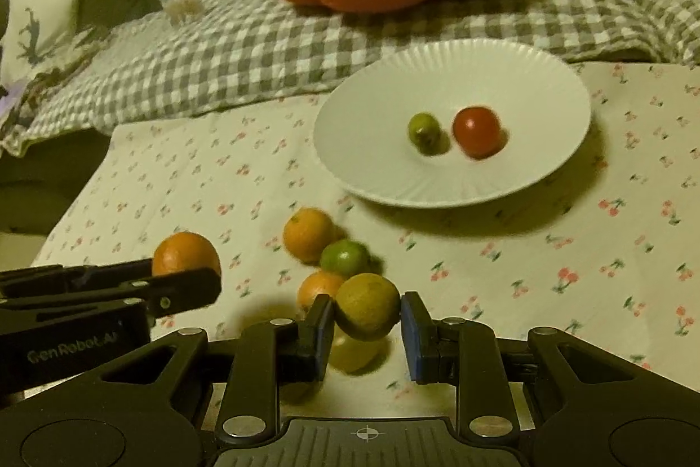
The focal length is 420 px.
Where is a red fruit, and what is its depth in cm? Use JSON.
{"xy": [475, 126], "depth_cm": 28.9}
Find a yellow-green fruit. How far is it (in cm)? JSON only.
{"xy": [366, 299], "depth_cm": 12.7}
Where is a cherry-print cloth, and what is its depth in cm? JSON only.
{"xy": [670, 246], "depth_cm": 20.9}
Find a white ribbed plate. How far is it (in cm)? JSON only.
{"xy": [360, 139], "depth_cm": 32.7}
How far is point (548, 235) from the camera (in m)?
0.244
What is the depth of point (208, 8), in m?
0.682
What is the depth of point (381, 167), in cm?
30.0
